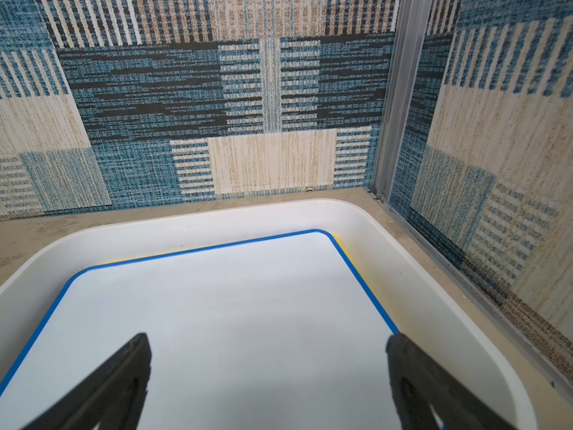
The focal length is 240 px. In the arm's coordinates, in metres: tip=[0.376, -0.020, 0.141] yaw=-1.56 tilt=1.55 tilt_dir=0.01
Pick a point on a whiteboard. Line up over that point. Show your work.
Whiteboard: at (227, 316)
Where the gripper would land: below the image
Error right in the image ≈ -0.048 m
Error up in the image ≈ 0.100 m
Image right, in the arm's axes = (cos(yaw), sin(yaw)) = (cos(-1.56), sin(-1.56)) = (0.011, -1.000)
Image up, in the arm's axes = (-sin(yaw), cos(yaw)) = (1.000, 0.011)
Move = error right * image right + error up * image up = -0.048 * (0.011, -1.000) + 0.100 * (1.000, 0.011) = (0.099, 0.049) m
New position = tip + move = (0.376, -0.020) + (0.099, 0.049) = (0.475, 0.029) m
Length of the move = sqrt(0.099^2 + 0.049^2) = 0.110 m
Lined up already (within 0.02 m)? 0.110 >= 0.02, so no
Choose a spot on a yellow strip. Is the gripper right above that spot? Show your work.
Yellow strip: at (343, 249)
Where the gripper would land: below the image
Error right in the image ≈ 0.087 m
Error up in the image ≈ 0.196 m
Image right, in the arm's axes = (cos(yaw), sin(yaw)) = (cos(-1.56), sin(-1.56)) = (0.011, -1.000)
Image up, in the arm's axes = (-sin(yaw), cos(yaw)) = (1.000, 0.011)
Move = error right * image right + error up * image up = 0.087 * (0.011, -1.000) + 0.196 * (1.000, 0.011) = (0.197, -0.085) m
New position = tip + move = (0.376, -0.020) + (0.197, -0.085) = (0.573, -0.105) m
Length of the move = sqrt(0.197^2 + (-0.085)^2) = 0.215 m
Lined up (within 0.02 m)? 0.215 >= 0.02, so no
